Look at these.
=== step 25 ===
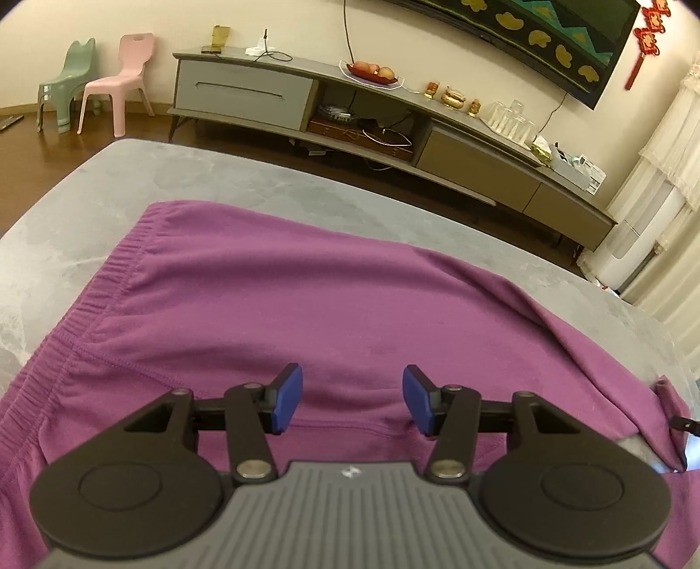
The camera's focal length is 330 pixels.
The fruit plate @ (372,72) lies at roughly 111 cm from the camera.
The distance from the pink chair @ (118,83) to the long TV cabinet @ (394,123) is 135 cm.
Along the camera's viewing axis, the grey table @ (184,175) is 31 cm out.
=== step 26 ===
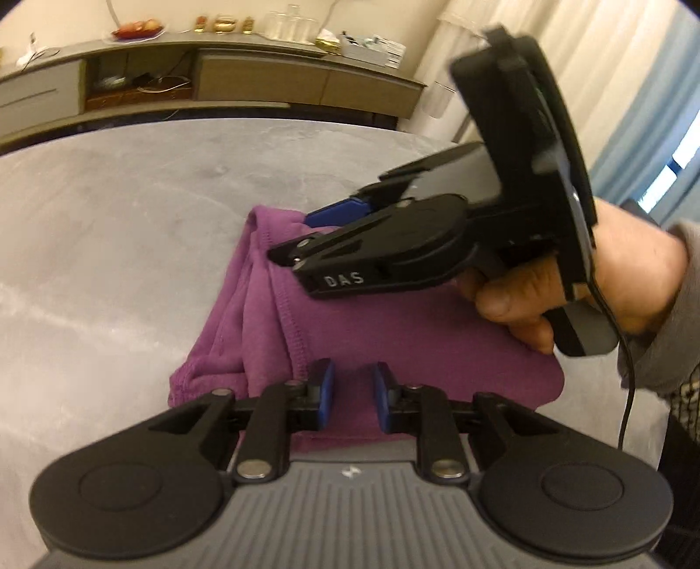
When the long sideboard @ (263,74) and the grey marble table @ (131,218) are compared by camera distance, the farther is the long sideboard.
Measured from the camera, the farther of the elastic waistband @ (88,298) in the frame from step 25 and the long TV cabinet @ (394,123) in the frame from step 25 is the long TV cabinet.
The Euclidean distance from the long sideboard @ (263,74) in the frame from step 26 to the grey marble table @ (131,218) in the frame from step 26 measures 118 cm.
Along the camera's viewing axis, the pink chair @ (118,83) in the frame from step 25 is 98 cm out.
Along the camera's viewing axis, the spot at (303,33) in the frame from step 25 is 110 cm out.
